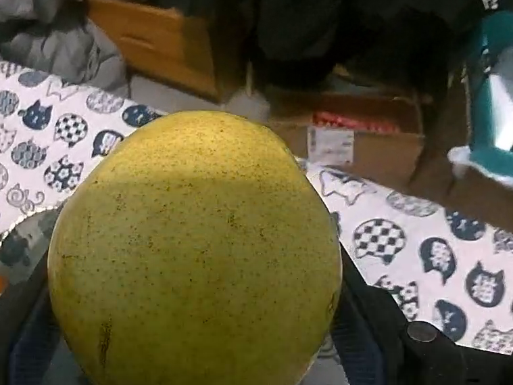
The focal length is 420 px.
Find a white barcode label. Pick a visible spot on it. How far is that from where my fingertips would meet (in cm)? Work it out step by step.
Where the fingertips would meet: pixel (200, 256), depth ≈ 12.9 cm
White barcode label: pixel (328, 145), depth ≈ 64.3 cm
Ahead = object depth − fingertip depth = 64.3 − 12.9 = 51.4 cm
Right of the fingertips ≈ 20.9 cm
Down from the fingertips ≈ -3.1 cm
Straight-line distance = √(ahead² + right² + down²) = √(51.4² + 20.9² + (-3.1)²) = 55.6 cm
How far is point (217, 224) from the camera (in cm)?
8.0
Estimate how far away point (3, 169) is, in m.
0.400
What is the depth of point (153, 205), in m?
0.083
